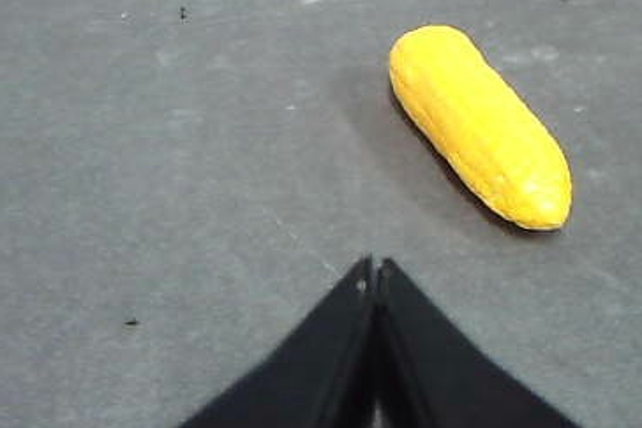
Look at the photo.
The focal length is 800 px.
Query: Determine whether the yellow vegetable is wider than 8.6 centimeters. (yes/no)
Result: no
